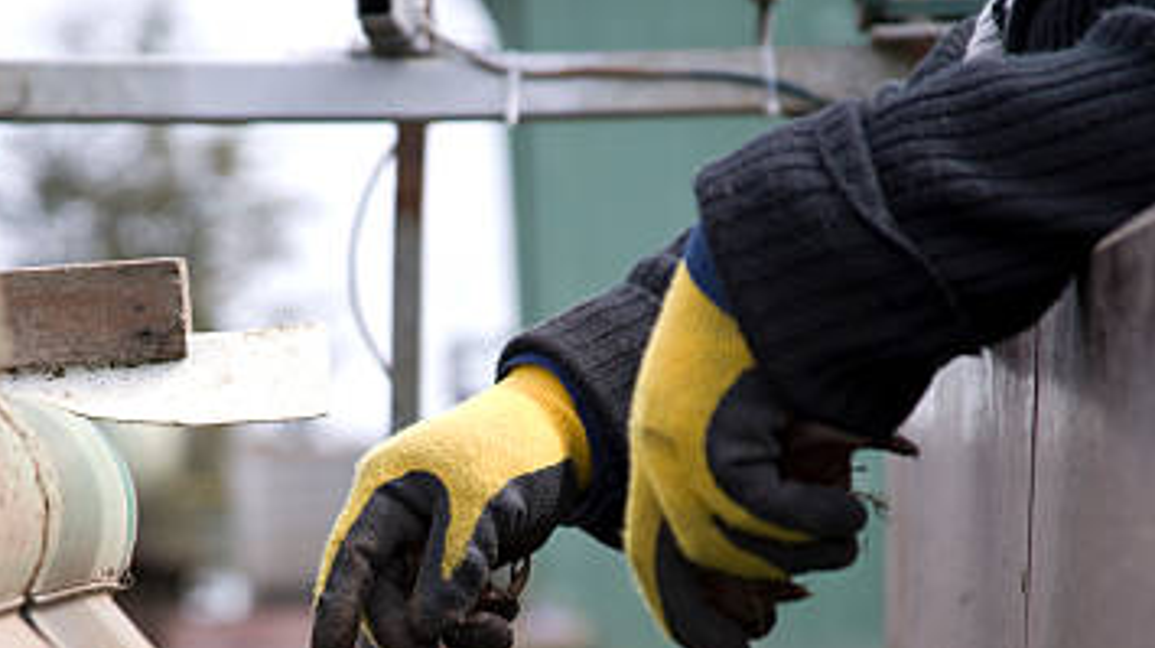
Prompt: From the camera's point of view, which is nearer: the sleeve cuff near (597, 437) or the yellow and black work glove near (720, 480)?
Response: the yellow and black work glove

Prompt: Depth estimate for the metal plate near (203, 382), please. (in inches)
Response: 45.9 in

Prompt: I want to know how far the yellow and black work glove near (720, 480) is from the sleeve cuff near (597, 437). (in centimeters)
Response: 17.5 cm

